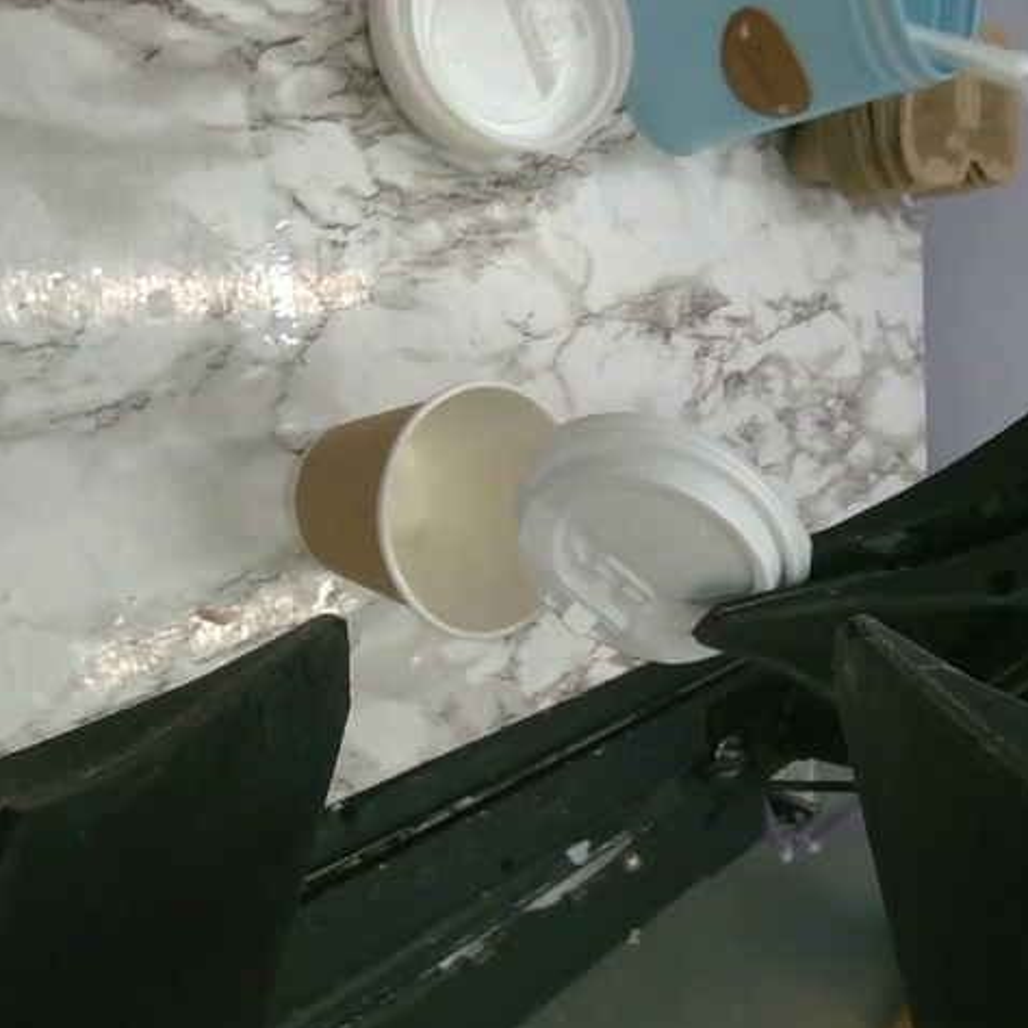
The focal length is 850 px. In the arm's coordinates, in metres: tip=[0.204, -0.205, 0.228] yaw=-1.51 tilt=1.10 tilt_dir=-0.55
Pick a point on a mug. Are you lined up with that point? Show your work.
Mug: at (797, 63)
Where the gripper would land if lowered straight down: (144, 561)
Offset right in the image ~ 0.248 m
Offset up in the image ~ 0.221 m
Image right, in the arm's axes = (cos(yaw), sin(yaw)) = (cos(-1.51), sin(-1.51)) = (0.061, -0.998)
Image up, in the arm's axes = (-sin(yaw), cos(yaw)) = (0.998, 0.061)
Move = offset right * image right + offset up * image up = 0.248 * (0.061, -0.998) + 0.221 * (0.998, 0.061) = (0.236, -0.234) m
Target = tip + move = (0.204, -0.205) + (0.236, -0.234) = (0.440, -0.439) m
Distance to move = sqrt(0.236**2 + (-0.234)**2) = 0.332 m
Lined up (within 0.02 m)? 0.332 >= 0.02, so no
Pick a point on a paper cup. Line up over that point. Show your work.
Paper cup: at (365, 502)
Where the gripper would land if lowered straight down: (144, 561)
Offset right in the image ~ 0.041 m
Offset up in the image ~ 0.022 m
Image right, in the arm's axes = (cos(yaw), sin(yaw)) = (cos(-1.51), sin(-1.51)) = (0.061, -0.998)
Image up, in the arm's axes = (-sin(yaw), cos(yaw)) = (0.998, 0.061)
Move = offset right * image right + offset up * image up = 0.041 * (0.061, -0.998) + 0.022 * (0.998, 0.061) = (0.024, -0.040) m
Target = tip + move = (0.204, -0.205) + (0.024, -0.040) = (0.228, -0.245) m
Distance to move = sqrt(0.024**2 + (-0.040)**2) = 0.047 m
Lined up already (within 0.02 m)? 0.047 >= 0.02, so no
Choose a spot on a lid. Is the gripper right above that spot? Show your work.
Lid: at (636, 530)
Where the gripper would land if lowered straight down: (144, 561)
Offset right in the image ~ 0.073 m
Offset up in the image ~ 0.014 m
Image right, in the arm's axes = (cos(yaw), sin(yaw)) = (cos(-1.51), sin(-1.51)) = (0.061, -0.998)
Image up, in the arm's axes = (-sin(yaw), cos(yaw)) = (0.998, 0.061)
Move = offset right * image right + offset up * image up = 0.073 * (0.061, -0.998) + 0.014 * (0.998, 0.061) = (0.018, -0.072) m
Target = tip + move = (0.204, -0.205) + (0.018, -0.072) = (0.222, -0.277) m
Distance to move = sqrt(0.018**2 + (-0.072)**2) = 0.074 m
Lined up (within 0.02 m)? 0.074 >= 0.02, so no
